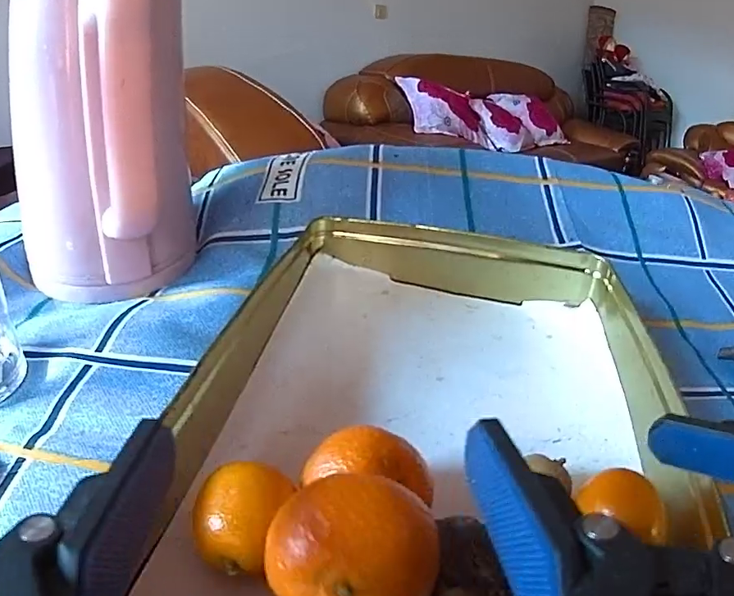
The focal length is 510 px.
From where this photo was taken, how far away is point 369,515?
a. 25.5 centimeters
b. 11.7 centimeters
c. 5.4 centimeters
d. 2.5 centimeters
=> b
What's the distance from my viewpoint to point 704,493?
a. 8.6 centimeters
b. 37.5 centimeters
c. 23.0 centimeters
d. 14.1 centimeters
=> d
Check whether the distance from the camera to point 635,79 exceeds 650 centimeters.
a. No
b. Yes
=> a
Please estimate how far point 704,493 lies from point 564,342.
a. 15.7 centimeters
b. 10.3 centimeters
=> a
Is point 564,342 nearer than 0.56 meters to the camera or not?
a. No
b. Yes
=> b
